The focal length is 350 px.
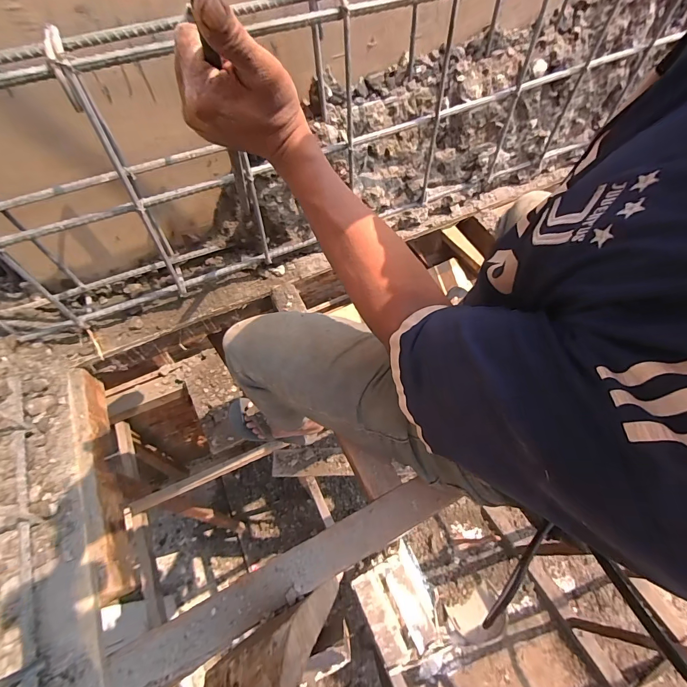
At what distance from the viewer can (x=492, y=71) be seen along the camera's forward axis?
629mm

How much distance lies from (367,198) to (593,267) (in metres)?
0.548

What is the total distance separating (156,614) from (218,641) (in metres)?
1.214

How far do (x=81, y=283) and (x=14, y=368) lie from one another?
0.167 metres

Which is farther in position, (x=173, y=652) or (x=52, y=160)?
(x=52, y=160)

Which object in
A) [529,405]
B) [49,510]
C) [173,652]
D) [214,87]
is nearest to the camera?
[529,405]

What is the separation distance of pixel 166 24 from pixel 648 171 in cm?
50.6

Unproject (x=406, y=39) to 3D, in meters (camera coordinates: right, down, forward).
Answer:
(0.104, -0.497, 0.575)

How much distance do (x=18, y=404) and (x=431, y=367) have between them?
1.911 feet

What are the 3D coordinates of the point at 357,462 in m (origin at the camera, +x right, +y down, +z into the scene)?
(0.019, 0.167, 0.496)

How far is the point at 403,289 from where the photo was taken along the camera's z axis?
319mm

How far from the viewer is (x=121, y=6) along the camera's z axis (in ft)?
1.384

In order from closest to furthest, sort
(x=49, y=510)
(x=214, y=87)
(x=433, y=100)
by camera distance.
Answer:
(x=214, y=87)
(x=49, y=510)
(x=433, y=100)

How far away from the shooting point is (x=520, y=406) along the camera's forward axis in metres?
0.175

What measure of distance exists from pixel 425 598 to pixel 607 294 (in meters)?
2.330

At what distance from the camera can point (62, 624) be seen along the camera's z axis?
392 mm

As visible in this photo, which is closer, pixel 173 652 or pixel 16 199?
pixel 173 652

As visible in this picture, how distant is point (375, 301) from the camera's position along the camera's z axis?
31.8 centimetres

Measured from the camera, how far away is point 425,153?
671 millimetres

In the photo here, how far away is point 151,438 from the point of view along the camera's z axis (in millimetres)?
2513

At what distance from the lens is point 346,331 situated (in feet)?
1.611

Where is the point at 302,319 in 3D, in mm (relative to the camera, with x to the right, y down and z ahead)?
(-61, -37, 529)

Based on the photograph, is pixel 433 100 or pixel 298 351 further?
pixel 433 100
